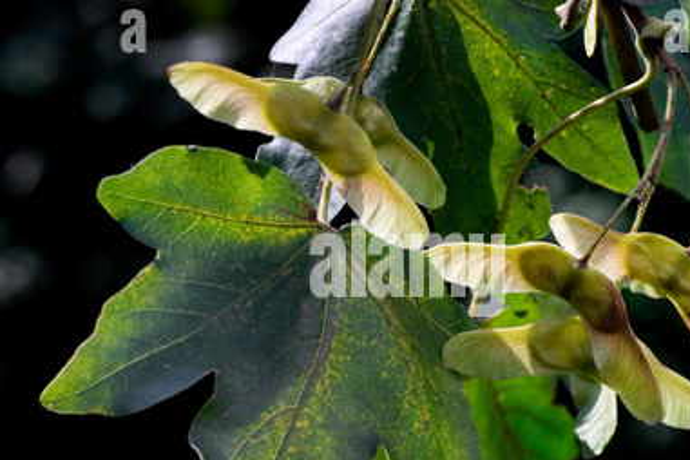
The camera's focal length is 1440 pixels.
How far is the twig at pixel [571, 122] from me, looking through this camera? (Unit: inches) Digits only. 10.2
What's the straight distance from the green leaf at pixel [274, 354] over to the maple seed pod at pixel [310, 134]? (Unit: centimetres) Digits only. 4.1
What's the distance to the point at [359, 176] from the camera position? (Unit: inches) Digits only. 9.1
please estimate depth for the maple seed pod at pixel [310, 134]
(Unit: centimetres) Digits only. 22.9
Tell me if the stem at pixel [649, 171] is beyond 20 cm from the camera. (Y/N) Y
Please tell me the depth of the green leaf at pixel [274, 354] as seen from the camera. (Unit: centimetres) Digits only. 24.8
